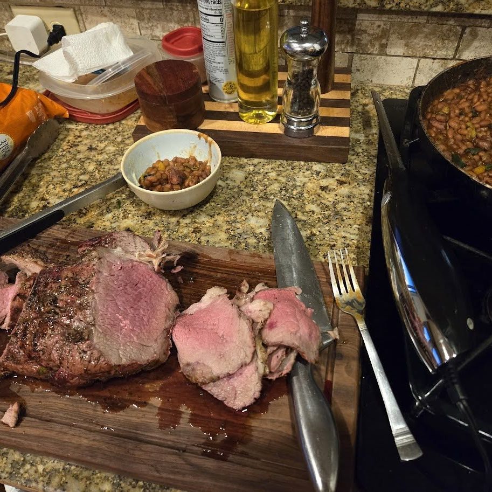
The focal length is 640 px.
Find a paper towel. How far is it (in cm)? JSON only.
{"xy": [85, 52], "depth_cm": 80.7}
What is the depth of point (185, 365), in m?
0.573
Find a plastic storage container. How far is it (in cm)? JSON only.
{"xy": [108, 88], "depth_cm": 82.2}
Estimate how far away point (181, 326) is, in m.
0.594
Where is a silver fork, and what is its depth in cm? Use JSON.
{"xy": [355, 309], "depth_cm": 60.6}
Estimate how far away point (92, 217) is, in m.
0.730
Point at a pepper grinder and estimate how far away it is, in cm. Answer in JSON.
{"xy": [302, 78], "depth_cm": 72.1}
